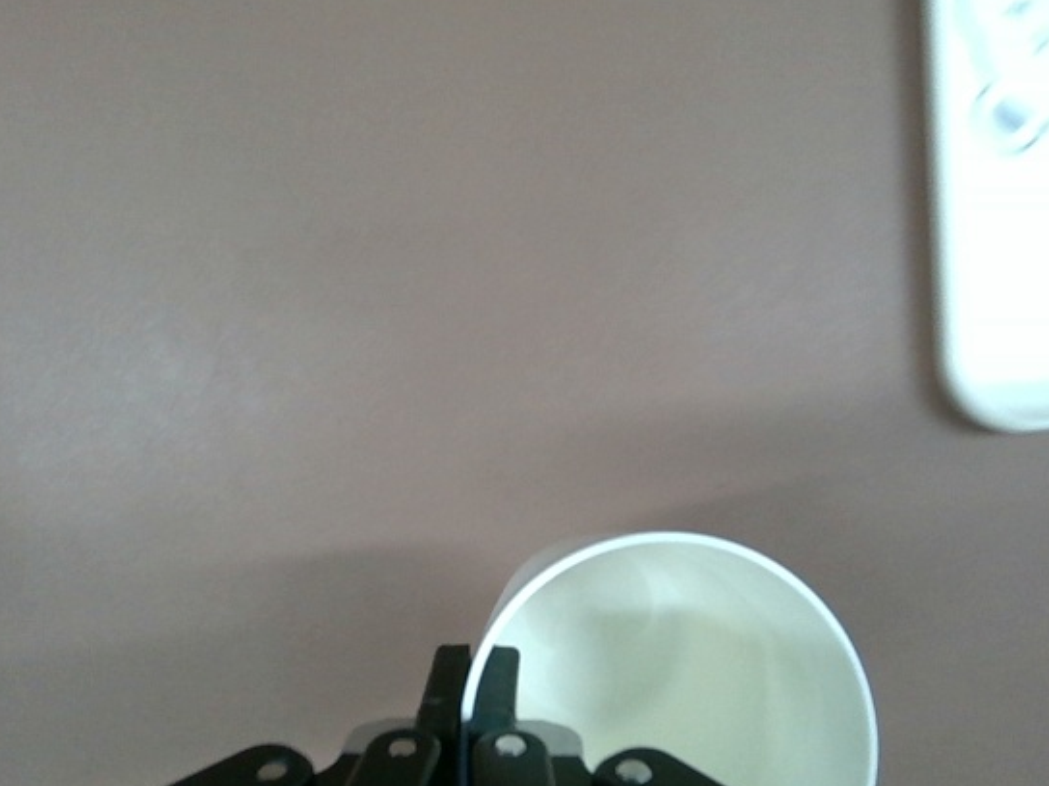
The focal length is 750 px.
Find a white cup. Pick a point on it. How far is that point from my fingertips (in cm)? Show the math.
Where the fingertips would meet: at (474, 716), depth: about 16.4 cm
White cup: at (675, 642), depth: about 20.6 cm
Forward = object depth - fingertip depth = 20.6 - 16.4 = 4.2 cm
Right of the fingertips: about 5.3 cm
Down from the fingertips: about -0.5 cm
Straight-line distance = sqrt(forward^2 + right^2 + down^2) = sqrt(4.2^2 + 5.3^2 + (-0.5)^2) = 6.8 cm
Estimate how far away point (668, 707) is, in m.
0.205
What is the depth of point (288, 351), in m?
0.299
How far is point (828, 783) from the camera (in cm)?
15.5
